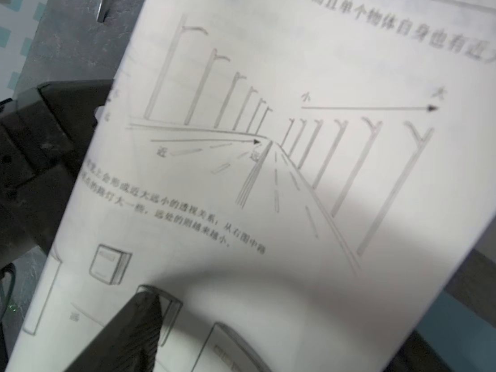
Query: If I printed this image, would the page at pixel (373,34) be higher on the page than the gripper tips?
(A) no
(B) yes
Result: B
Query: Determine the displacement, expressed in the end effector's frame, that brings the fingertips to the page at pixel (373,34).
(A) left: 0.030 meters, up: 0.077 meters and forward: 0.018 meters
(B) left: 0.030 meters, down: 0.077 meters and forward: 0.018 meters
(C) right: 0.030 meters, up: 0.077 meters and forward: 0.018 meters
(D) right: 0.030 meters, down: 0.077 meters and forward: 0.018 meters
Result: C
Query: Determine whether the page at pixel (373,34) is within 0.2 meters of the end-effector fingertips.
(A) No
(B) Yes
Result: B
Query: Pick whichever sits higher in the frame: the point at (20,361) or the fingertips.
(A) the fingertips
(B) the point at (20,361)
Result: A
